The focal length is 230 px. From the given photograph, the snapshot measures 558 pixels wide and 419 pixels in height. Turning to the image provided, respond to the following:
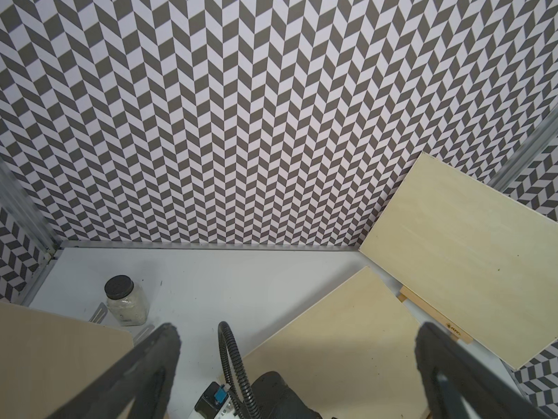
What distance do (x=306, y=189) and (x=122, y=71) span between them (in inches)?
17.28

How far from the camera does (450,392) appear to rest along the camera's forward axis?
77 millimetres

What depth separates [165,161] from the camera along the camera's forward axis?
52.0 cm

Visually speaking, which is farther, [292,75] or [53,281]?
[53,281]

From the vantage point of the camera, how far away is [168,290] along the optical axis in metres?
0.586

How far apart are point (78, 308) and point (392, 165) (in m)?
0.812

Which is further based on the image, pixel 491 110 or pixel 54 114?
pixel 491 110

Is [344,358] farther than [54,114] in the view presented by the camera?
Yes

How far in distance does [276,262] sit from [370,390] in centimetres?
37.0

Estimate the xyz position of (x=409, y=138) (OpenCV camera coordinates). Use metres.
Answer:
(0.315, -0.159, 0.572)

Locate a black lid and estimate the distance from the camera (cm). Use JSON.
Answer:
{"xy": [119, 286], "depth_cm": 44.9}

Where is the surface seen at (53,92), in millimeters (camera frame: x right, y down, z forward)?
(-394, -191, 414)

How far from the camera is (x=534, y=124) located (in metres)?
0.599

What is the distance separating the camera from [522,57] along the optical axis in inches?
19.67

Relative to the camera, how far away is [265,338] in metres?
0.545

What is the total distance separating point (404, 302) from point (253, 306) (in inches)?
17.45

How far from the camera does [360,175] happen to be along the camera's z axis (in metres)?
0.618

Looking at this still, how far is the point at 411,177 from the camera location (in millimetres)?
604
